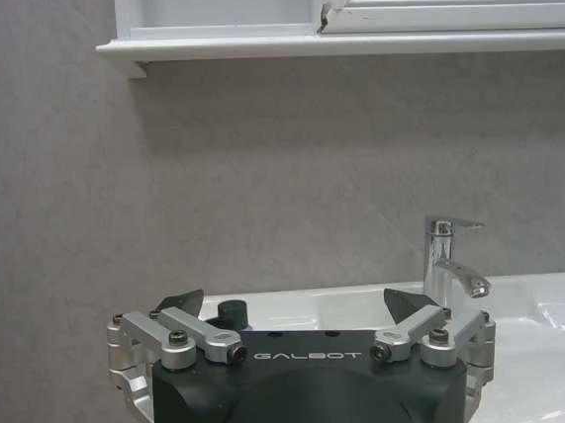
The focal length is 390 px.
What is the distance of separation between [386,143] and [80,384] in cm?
68.0

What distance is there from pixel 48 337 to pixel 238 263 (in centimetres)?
35.2

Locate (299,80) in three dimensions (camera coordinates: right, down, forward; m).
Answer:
(0.028, -0.221, 0.650)

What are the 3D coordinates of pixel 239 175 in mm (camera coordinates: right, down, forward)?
(-72, -61, 655)

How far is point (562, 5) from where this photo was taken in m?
0.564

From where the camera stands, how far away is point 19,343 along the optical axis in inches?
25.72

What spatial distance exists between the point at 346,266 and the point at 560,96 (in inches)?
18.97

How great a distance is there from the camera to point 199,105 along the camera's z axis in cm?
64.3

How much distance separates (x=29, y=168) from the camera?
62.8cm

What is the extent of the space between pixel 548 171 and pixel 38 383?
0.975 meters

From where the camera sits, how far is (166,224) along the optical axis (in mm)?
652

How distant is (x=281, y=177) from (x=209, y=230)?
0.500 ft

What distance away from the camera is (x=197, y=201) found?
0.652m

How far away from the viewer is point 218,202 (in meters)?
0.655

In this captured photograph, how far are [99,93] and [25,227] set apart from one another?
25.7 cm

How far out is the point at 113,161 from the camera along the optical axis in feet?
2.094

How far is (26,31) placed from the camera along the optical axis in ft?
1.990

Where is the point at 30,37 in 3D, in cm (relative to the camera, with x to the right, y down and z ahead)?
(-40.8, -28.2, 60.9)
